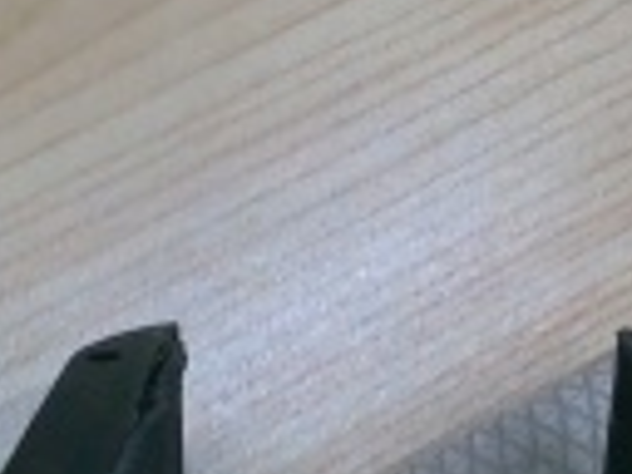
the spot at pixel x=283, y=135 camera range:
5.3 inches
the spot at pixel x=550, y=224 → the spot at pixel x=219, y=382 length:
1.8 inches
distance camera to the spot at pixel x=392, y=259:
5.0 inches
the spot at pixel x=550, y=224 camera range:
5.3 inches
